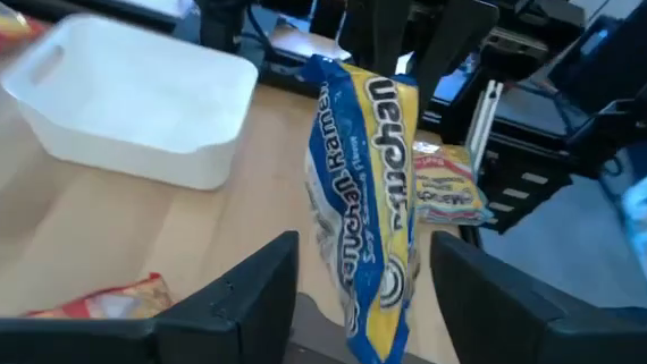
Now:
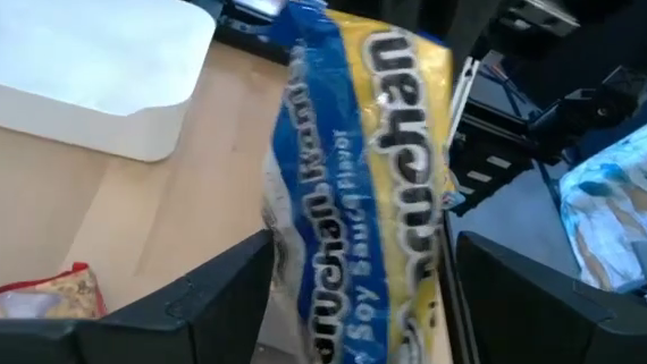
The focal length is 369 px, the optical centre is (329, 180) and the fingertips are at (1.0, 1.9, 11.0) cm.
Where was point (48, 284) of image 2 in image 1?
[131, 289]
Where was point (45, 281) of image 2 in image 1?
[129, 287]
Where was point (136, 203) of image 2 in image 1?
[198, 225]
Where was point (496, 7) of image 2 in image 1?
[459, 49]
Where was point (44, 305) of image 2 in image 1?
[129, 306]
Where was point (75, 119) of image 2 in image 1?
[149, 158]
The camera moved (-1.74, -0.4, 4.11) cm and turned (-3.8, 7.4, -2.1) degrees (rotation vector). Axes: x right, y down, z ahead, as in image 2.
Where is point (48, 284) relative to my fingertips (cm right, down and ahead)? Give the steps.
In image 1: (131, 289)
Lens distortion: small
With the camera's turn undone = (131, 289) rotated by (3.8, -7.4, 2.1) degrees = (65, 262)
Shift in y = 262 - 284 = -22 px
Pixels from centre = 262 - 180 = 82 px
Depth = (focal length * move down - pixels from centre * move ahead) / shift = (369 * (-0.4) - 82 * 4.11) / (-22) = (-147.6 - 337.02) / (-22) = -484.62 / (-22) = 22.0 cm
Right of the camera ≈ -17.0 cm
Down from the camera ≈ 6.3 cm
Offset = (right, down, depth) - fingertips = (-17.0, 6.3, 22.0) - (1.0, 1.9, 11.0) = (-18.0, 4.4, 11.0) cm
Between the fingers? no
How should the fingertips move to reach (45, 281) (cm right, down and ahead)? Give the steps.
In image 1: (129, 287)
Lens distortion: small
With the camera's turn undone = (129, 287) rotated by (3.8, -7.4, 2.1) degrees = (63, 260)
Shift in y = 260 - 281 = -21 px
Pixels from centre = 260 - 180 = 80 px
Depth = (focal length * move down - pixels from centre * move ahead) / shift = (369 * (-0.4) - 80 * 4.11) / (-21) = (-147.6 - 328.8) / (-21) = -476.4 / (-21) = 22.7 cm
Right of the camera ≈ -17.7 cm
Down from the camera ≈ 6.3 cm
Offset = (right, down, depth) - fingertips = (-17.7, 6.3, 22.7) - (1.0, 1.9, 11.0) = (-18.7, 4.4, 11.7) cm
Between the fingers? no
